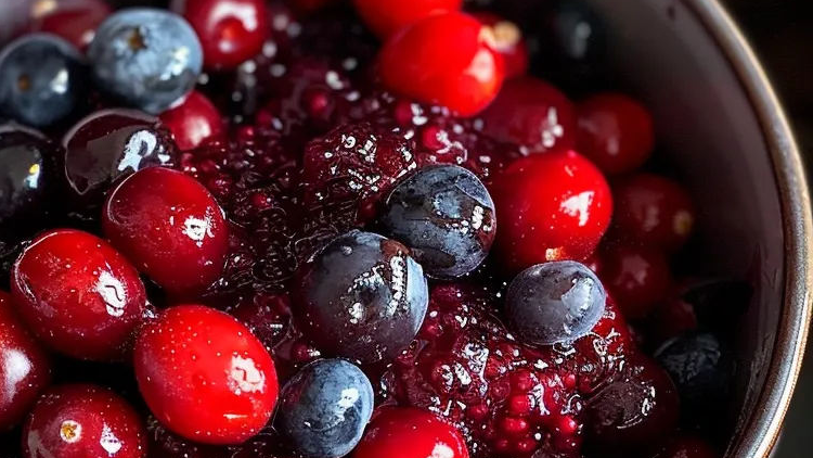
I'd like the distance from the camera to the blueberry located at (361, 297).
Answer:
It's roughly 246mm from the lens.
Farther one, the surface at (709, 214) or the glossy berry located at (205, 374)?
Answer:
I think the surface at (709, 214).
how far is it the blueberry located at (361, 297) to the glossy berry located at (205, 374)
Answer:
I'd say 21mm.
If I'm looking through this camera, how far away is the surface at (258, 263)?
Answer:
About 265mm.
